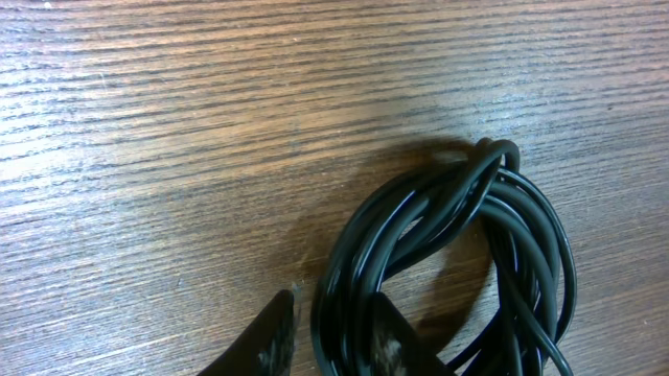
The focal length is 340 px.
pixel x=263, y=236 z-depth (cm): 10.5
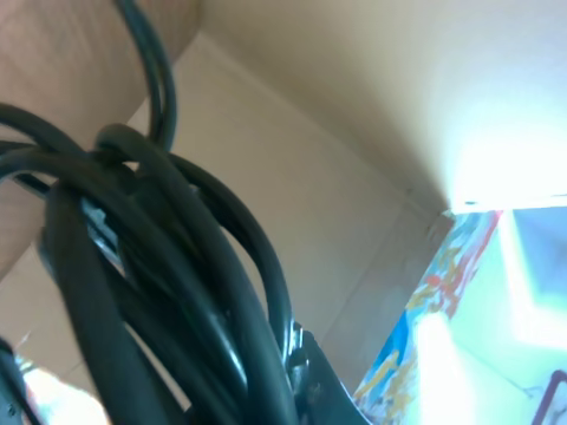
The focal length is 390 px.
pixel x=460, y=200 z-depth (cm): 86.6
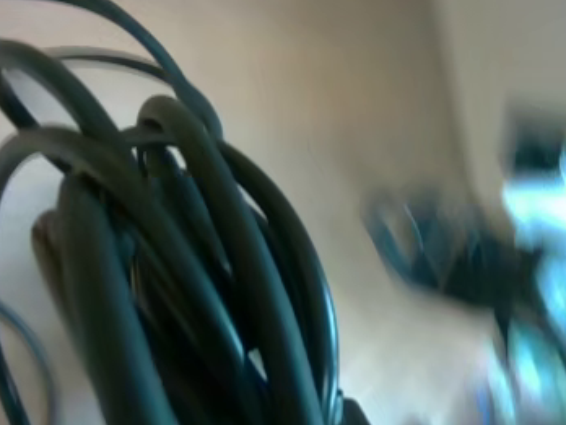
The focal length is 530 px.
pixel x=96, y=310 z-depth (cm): 6.3
